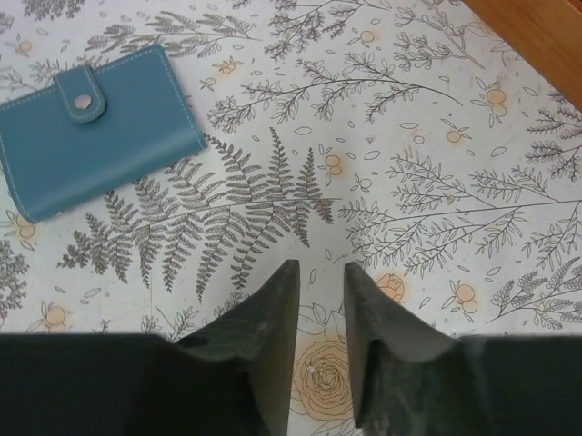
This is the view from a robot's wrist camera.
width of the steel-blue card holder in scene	10.4 centimetres
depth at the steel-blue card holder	21.8 centimetres
